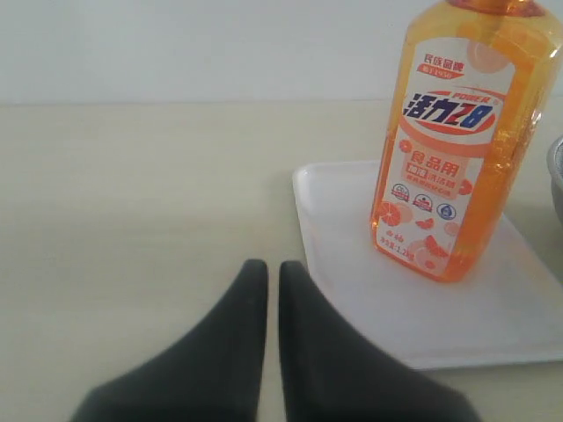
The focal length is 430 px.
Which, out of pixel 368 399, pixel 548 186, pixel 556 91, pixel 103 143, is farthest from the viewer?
pixel 556 91

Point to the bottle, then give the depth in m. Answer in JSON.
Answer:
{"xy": [457, 149], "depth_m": 0.271}

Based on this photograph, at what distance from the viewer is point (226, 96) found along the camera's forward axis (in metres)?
0.615

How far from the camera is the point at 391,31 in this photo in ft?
1.846

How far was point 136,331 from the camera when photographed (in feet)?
1.018

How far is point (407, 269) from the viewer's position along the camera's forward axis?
0.358 metres

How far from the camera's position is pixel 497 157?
0.869 ft

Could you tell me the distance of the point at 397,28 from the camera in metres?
0.562

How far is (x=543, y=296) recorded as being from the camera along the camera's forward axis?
1.098 ft

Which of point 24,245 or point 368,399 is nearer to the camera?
point 368,399

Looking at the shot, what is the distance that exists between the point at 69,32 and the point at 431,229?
494mm

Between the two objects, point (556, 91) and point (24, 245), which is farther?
point (556, 91)

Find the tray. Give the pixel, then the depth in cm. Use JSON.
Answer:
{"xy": [351, 229], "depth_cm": 40.1}

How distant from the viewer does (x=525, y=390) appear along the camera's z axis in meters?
0.272

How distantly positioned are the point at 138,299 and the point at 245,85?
14.15 inches

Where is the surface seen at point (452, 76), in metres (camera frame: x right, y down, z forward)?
(0.100, -0.066, 0.253)

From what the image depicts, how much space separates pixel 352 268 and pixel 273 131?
9.99 inches

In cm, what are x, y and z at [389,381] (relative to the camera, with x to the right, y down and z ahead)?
(1.7, 2.9, 6.7)

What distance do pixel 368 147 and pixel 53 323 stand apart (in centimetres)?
37.4
